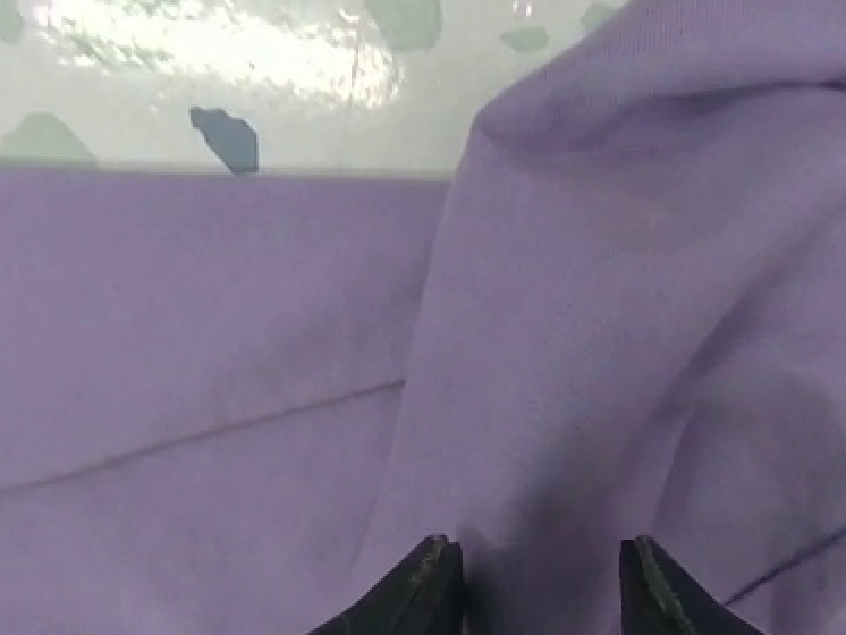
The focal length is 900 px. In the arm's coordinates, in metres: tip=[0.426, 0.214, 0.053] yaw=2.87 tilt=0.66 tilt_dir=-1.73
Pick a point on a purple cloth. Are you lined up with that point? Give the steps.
Purple cloth: pixel (132, 420)
Going straight down, the gripper lands at: (543, 536)
Error right in the image ≈ -0.091 m
Error up in the image ≈ 0.014 m
Image right, in the arm's axes = (cos(yaw), sin(yaw)) = (cos(2.87), sin(2.87)) = (-0.963, 0.268)
Image up, in the arm's axes = (-sin(yaw), cos(yaw)) = (-0.268, -0.963)
Move = error right × image right + error up × image up = -0.091 × (-0.963, 0.268) + 0.014 × (-0.268, -0.963) = (0.084, -0.038) m
Target = tip + move = (0.426, 0.214) + (0.084, -0.038) = (0.510, 0.176) m
Distance to move = √(0.084² + (-0.038)²) = 0.092 m
Lined up (within 0.02 m)? 0.092 ≥ 0.02, so no
